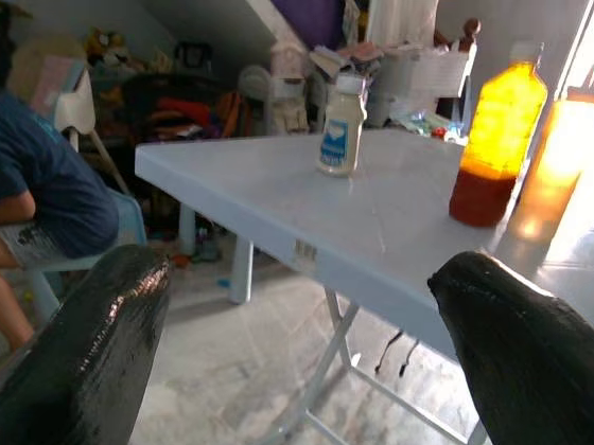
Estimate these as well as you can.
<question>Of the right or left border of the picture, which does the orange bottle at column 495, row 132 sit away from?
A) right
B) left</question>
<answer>B</answer>
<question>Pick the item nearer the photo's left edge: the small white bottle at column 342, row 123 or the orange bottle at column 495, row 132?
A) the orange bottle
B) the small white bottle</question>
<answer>B</answer>
